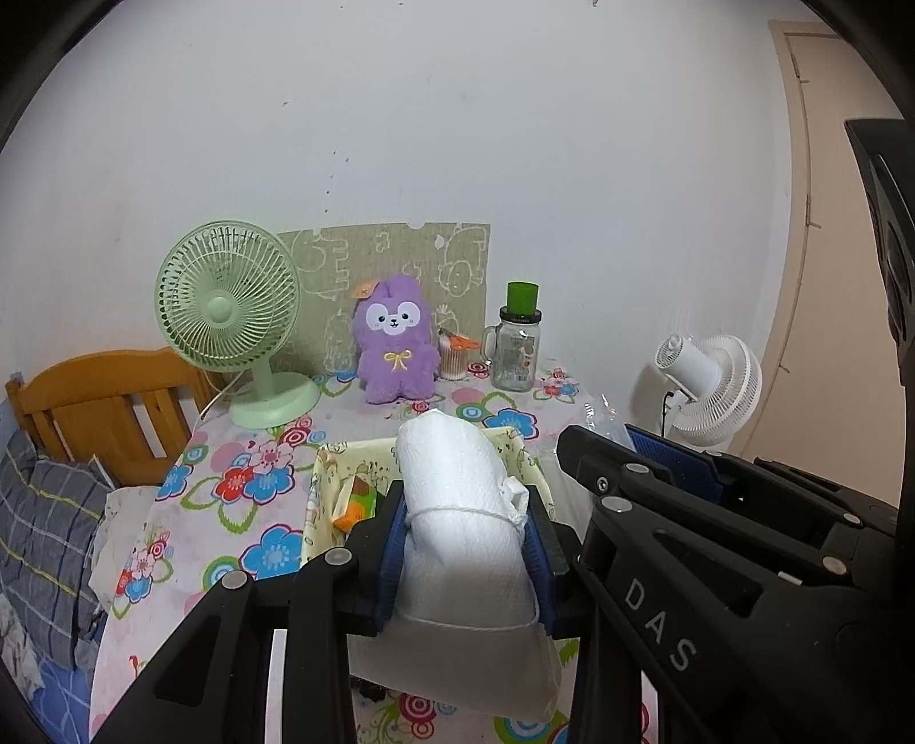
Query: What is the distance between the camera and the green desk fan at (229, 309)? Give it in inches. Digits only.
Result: 14.3
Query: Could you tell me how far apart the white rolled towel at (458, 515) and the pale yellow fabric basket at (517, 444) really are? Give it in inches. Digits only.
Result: 10.0
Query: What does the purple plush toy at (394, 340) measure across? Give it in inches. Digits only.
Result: 5.2
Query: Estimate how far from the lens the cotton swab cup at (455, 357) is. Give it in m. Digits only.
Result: 0.633
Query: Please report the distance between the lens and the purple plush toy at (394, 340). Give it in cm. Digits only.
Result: 55.6
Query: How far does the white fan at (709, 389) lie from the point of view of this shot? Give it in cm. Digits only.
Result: 67.1
